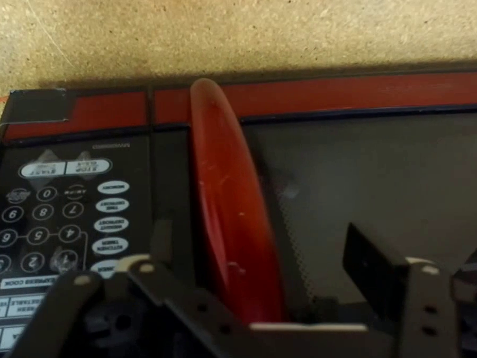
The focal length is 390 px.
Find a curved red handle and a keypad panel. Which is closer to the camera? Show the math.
Curved red handle: at (231, 196), depth ≈ 15.6 cm
Keypad panel: at (64, 228), depth ≈ 19.6 cm
Depths: 15.6 < 19.6
Closer: curved red handle
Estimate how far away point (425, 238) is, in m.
0.197
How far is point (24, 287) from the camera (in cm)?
17.4
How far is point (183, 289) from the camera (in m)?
0.104
